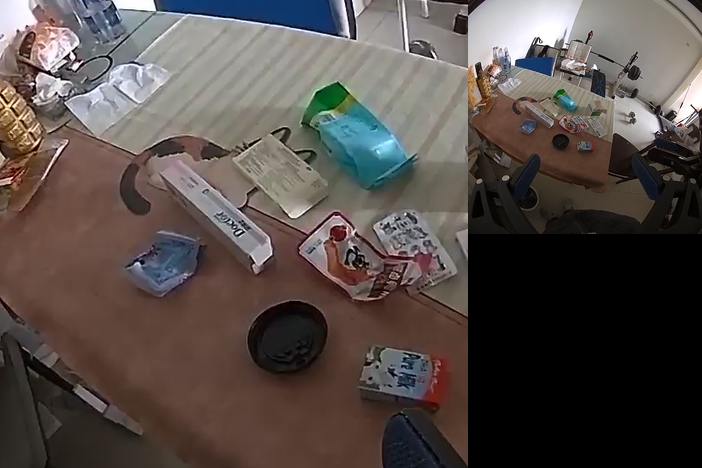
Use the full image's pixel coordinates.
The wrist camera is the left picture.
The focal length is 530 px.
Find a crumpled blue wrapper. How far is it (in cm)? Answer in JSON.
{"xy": [163, 263], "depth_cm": 69.8}
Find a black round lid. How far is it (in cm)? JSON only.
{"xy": [288, 336], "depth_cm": 58.0}
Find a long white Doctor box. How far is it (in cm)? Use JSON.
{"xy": [219, 216], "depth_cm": 67.3}
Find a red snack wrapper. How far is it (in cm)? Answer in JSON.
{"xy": [354, 263], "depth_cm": 59.8}
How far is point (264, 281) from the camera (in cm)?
64.4
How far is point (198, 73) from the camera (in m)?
0.939
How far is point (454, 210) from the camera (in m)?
0.590
